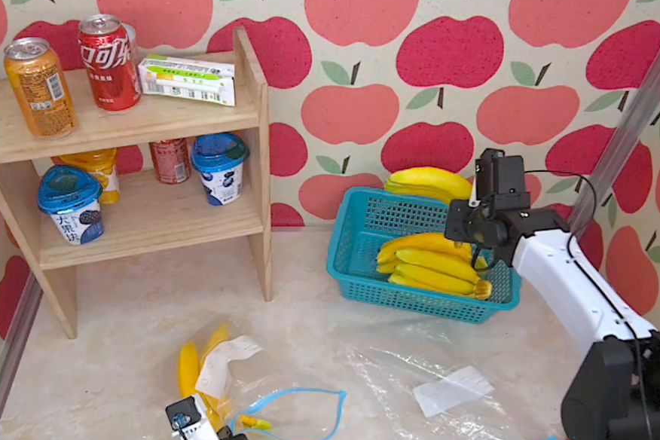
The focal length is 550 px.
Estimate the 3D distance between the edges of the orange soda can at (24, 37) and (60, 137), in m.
0.124
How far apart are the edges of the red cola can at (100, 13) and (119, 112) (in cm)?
12.7
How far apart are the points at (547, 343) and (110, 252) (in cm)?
82.2
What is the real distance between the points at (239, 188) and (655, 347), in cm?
66.0
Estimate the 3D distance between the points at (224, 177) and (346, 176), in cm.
34.1
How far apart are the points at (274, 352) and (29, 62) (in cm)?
62.1
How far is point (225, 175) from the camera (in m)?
0.926
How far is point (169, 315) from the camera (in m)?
1.094
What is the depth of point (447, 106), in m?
1.055
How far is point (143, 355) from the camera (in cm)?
103.3
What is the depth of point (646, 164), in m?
1.011
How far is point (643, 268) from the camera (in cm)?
101.3
